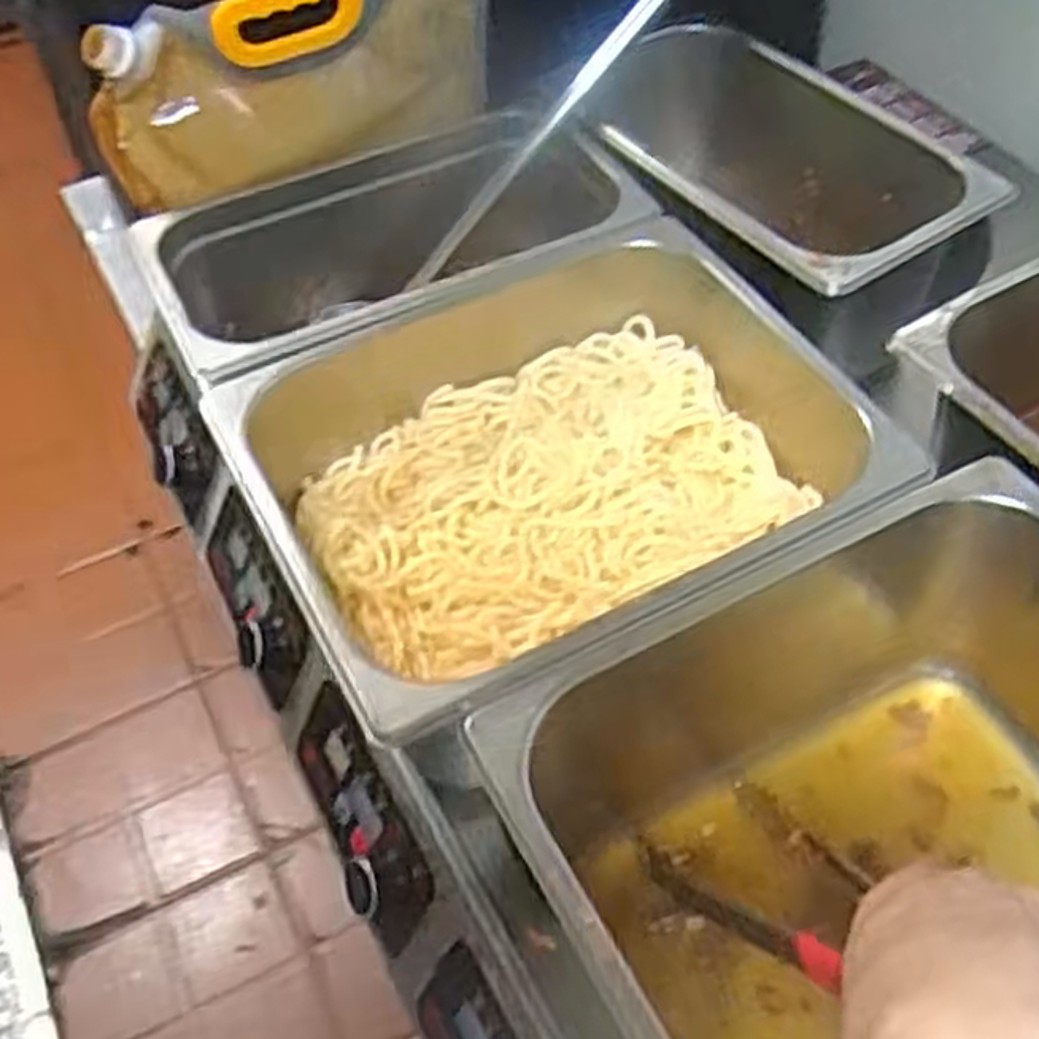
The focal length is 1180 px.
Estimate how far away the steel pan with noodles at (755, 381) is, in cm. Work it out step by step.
Endpoints: (301, 616), (820, 353)
Actual size ≈ 33.2 cm
Size in pixels = √((820 - 301)² + (616 - 353)²) = 582 px
Distance from the camera = focal length · actual size / size in pixels = 1180 · 33.2 / 582 = 67.3 cm
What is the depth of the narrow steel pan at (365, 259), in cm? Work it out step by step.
Endpoints: (160, 313), (600, 149)
Actual size ≈ 32.2 cm
Size in pixels = √((600 - 160)² + (313 - 149)²) = 470 px
Distance from the camera = focal length · actual size / size in pixels = 1180 · 32.2 / 470 = 80.8 cm
